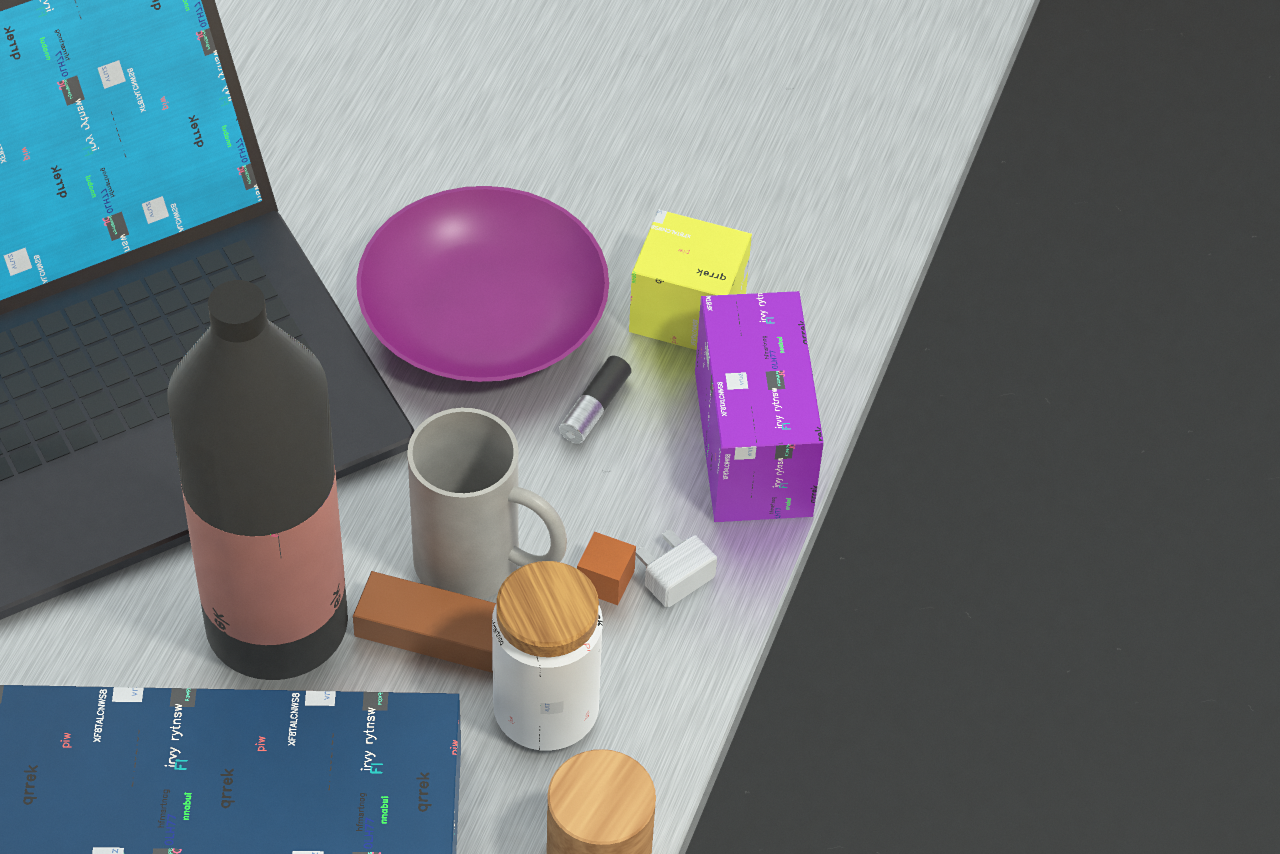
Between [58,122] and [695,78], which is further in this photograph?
[695,78]

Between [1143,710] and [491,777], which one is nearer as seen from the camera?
[491,777]

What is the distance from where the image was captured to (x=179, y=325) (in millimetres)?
1885

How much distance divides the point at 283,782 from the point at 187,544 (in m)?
0.227

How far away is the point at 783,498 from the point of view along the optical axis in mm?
1806

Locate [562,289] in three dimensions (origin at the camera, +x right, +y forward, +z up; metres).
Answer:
(-0.052, 1.921, 0.092)

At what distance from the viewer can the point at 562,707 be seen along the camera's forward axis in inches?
65.93

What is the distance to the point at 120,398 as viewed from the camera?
72.77 inches

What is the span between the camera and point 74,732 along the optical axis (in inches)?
64.76

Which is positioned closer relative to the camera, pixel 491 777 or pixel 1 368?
pixel 491 777

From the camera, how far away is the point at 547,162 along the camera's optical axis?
1.999 meters

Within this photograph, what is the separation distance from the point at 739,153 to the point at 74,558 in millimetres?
554

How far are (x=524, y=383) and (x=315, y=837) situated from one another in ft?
1.284

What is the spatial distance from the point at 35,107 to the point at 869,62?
599 millimetres

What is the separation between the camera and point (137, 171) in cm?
189.7

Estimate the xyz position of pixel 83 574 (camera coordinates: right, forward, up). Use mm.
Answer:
(-344, 1769, -91)

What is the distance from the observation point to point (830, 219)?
1.976 meters
